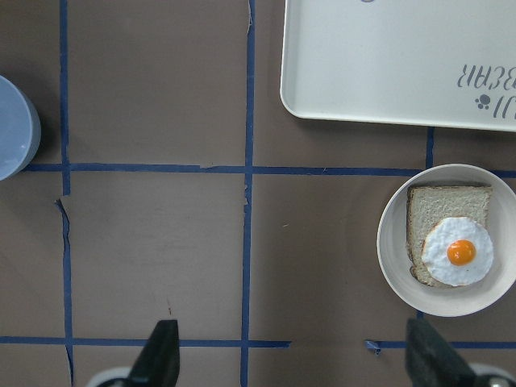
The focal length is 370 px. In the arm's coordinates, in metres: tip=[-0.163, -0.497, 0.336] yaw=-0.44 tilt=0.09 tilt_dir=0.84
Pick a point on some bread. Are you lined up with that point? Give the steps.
Bread: pixel (430, 205)
Where the gripper would land: (265, 230)
Offset right in the picture ≈ 0.211 m
Offset up in the picture ≈ 0.030 m
Picture right, in the arm's axes = (cos(yaw), sin(yaw)) = (cos(-0.44), sin(-0.44)) = (0.905, -0.426)
Picture up, in the arm's axes = (-sin(yaw), cos(yaw)) = (0.426, 0.905)
Move = offset right · picture right + offset up · picture up = 0.211 · (0.905, -0.426) + 0.030 · (0.426, 0.905) = (0.204, -0.063) m
Goal = tip + move = (-0.163, -0.497) + (0.204, -0.063) = (0.041, -0.560) m
Distance to move = √(0.204² + (-0.063)²) = 0.214 m
Lined up (within 0.02 m)? 0.214 ≥ 0.02, so no
